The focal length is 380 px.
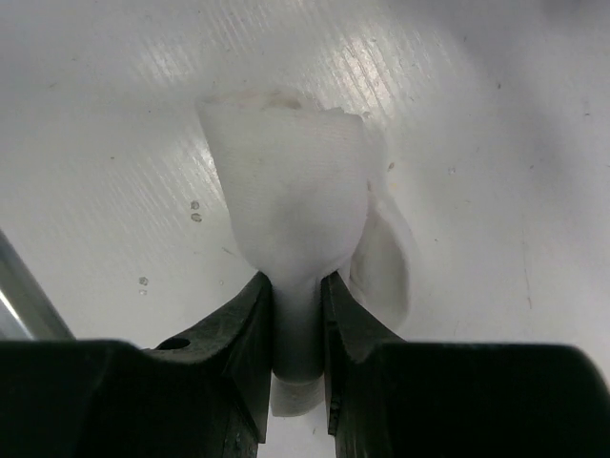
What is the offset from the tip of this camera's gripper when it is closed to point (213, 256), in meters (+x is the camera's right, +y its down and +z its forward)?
(-0.038, -0.006, 0.014)

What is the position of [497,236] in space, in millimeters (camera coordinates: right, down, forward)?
(75, 4, 153)

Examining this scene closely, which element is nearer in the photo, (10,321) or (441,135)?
(441,135)

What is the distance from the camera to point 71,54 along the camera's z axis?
5.97 inches

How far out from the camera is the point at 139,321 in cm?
17.1

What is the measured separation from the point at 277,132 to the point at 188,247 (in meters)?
0.077

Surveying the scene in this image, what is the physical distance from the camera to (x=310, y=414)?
173 millimetres

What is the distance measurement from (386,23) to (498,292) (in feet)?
0.384

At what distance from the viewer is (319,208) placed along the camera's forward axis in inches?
4.65

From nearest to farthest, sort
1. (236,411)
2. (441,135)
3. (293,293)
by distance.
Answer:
(236,411), (293,293), (441,135)

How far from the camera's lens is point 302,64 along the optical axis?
146 millimetres

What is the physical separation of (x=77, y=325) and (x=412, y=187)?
0.539ft

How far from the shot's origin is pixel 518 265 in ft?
0.506

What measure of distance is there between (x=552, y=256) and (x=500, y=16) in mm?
96

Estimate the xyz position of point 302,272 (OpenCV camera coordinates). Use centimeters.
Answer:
(-0.3, 1.4, 12.0)

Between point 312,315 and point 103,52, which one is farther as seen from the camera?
point 103,52

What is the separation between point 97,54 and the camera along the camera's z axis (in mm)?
151

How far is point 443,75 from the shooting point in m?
0.143

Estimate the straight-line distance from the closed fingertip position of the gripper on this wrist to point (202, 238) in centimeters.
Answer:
4.6

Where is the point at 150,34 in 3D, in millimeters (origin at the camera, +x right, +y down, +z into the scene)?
(-65, -77, 148)

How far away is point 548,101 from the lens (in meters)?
0.142

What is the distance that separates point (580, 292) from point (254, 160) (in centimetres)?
14.3

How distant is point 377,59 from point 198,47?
0.233 feet

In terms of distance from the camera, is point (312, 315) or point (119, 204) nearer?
point (312, 315)

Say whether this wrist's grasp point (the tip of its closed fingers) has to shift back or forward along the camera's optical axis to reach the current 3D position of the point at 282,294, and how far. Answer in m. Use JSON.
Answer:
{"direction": "back", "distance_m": 0.030}

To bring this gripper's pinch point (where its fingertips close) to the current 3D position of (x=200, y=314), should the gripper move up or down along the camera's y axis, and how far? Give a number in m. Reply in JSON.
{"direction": "down", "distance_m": 0.021}

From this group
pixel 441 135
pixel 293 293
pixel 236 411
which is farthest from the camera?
pixel 441 135
